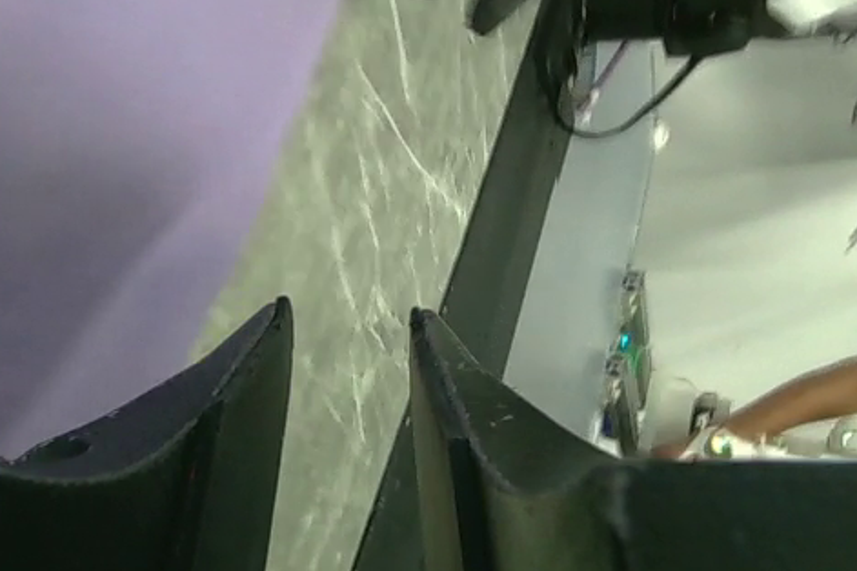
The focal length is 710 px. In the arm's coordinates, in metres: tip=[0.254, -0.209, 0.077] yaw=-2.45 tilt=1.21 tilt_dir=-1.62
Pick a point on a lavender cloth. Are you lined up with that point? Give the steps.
Lavender cloth: at (35, 70)
Spot straight below the gripper: (112, 287)
Offset right in the image ~ -0.021 m
Offset up in the image ~ 0.053 m
Image right, in the arm's axes = (cos(yaw), sin(yaw)) = (cos(-2.45), sin(-2.45)) = (-0.770, -0.638)
Image up, in the arm's axes = (-sin(yaw), cos(yaw)) = (0.638, -0.770)
Move = offset right * image right + offset up * image up = -0.021 * (-0.770, -0.638) + 0.053 * (0.638, -0.770) = (0.050, -0.027) m
New position = tip + move = (0.254, -0.209) + (0.050, -0.027) = (0.304, -0.236) m
Distance to move = sqrt(0.050**2 + (-0.027)**2) = 0.057 m
Lined up (within 0.02 m)? 0.057 >= 0.02, so no
